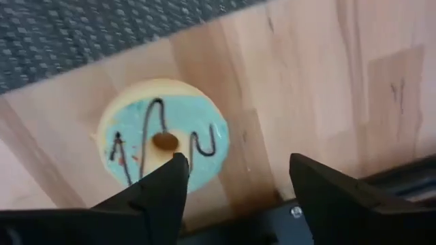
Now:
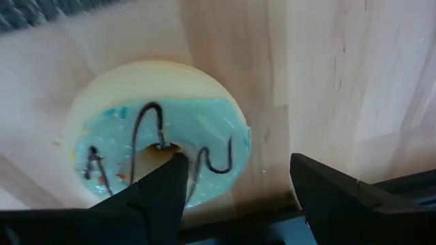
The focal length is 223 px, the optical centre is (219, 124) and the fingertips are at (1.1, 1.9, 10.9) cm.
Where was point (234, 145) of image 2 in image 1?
[215, 130]
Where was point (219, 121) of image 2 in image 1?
[202, 112]
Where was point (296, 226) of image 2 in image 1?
[285, 218]
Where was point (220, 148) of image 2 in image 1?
[205, 133]
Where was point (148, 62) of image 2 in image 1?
[153, 80]
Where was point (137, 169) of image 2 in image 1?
[146, 153]
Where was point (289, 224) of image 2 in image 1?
[279, 215]
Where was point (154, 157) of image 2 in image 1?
[158, 150]
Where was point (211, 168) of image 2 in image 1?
[200, 151]
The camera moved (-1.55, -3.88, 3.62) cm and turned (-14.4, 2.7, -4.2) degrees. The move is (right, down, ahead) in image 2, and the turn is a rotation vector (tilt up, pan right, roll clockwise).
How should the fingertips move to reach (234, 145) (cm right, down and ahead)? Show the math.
Match in image 1: (215, 130)
Lens distortion: small
Corrected for the turn = (215, 130) rotated by (14.4, -2.7, 4.2) degrees = (206, 72)
Parallax in y = 72 - 145 = -73 px
Pixels from centre = 72 - 124 = -52 px
Depth = (focal length * move down - pixels from centre * move ahead) / parallax = (223 * (-3.88) - (-52) * 3.62) / (-73) = (-865.24 - (-188.24)) / (-73) = -677 / (-73) = 9.3 cm
Right of the camera = (x - centre x) * depth / focal length = (234 - 219) * 9.3 / 223 = 0.6 cm
Down from the camera = (y - centre y) * depth / focal length = (145 - 124) * 9.3 / 223 = 0.9 cm
Offset = (right, down, depth) - fingertips = (0.6, 0.9, 9.3) - (1.1, 1.9, 10.9) = (-0.5, -1.0, -1.6) cm
If I closed now, would that point be between the fingertips? maybe
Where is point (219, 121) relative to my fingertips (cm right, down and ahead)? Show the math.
Match in image 1: (202, 112)
Lens distortion: small
Corrected for the turn = (202, 112) rotated by (14.4, -2.7, 4.2) degrees = (193, 52)
Parallax in y = 52 - 121 = -69 px
Pixels from centre = 52 - 124 = -72 px
Depth = (focal length * move down - pixels from centre * move ahead) / parallax = (223 * (-3.88) - (-72) * 3.62) / (-69) = (-865.24 - (-260.64)) / (-69) = -604.6 / (-69) = 8.8 cm
Right of the camera = (x - centre x) * depth / focal length = (219 - 219) * 8.8 / 223 = 0.0 cm
Down from the camera = (y - centre y) * depth / focal length = (121 - 124) * 8.8 / 223 = -0.1 cm
Offset = (right, down, depth) - fingertips = (0.0, -0.1, 8.8) - (1.1, 1.9, 10.9) = (-1.1, -2.0, -2.1) cm
If I closed now, would that point be between the fingertips? no
